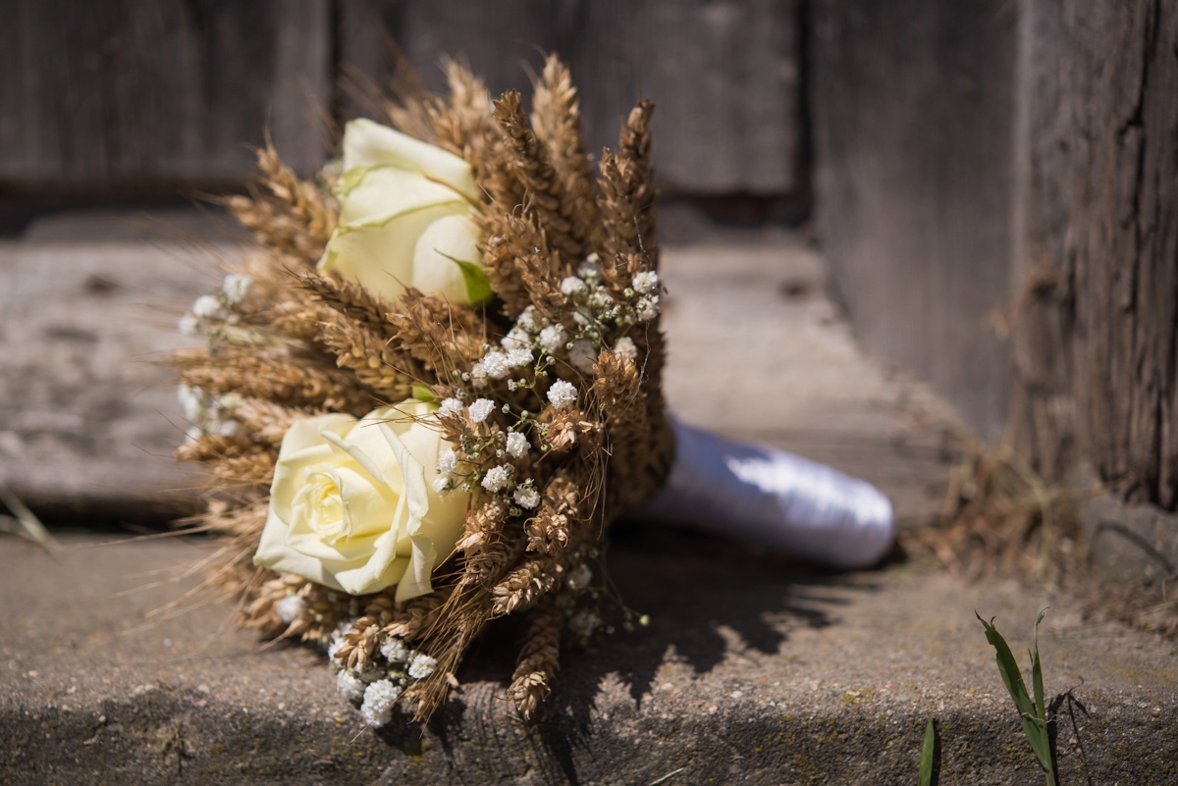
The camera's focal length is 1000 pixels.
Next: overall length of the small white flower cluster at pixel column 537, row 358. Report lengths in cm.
8.0 centimeters

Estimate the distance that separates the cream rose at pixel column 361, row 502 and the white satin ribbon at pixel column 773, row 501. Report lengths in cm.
17.2 centimeters

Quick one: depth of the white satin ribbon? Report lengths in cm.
37.5 centimeters

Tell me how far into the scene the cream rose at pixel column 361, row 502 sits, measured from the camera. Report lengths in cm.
26.0 centimeters

